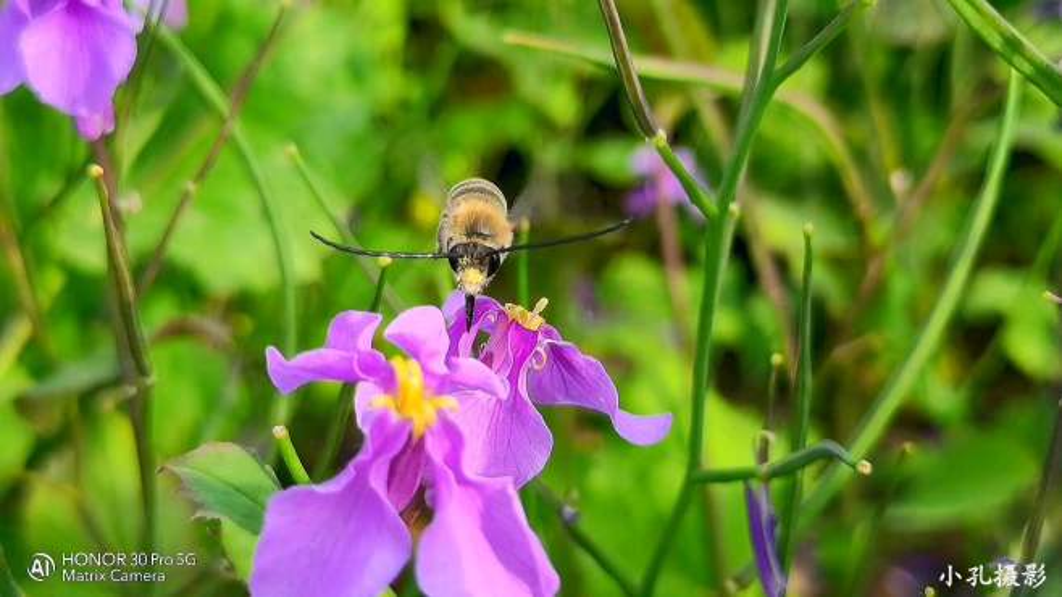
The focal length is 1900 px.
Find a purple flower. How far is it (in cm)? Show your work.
Pixel: (531, 388)
Edges: (443, 310), (648, 444)
Span in pixels = √((648 − 443)² + (444 − 310)²) = 245 px
Physical span ≈ 2.0 cm
Depth = focal length × physical span ÷ span in pixels = 1900 × 2.0 ÷ 245 = 15.5 cm
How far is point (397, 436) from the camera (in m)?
0.14
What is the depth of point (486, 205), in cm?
17.5
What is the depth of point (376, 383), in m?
0.14
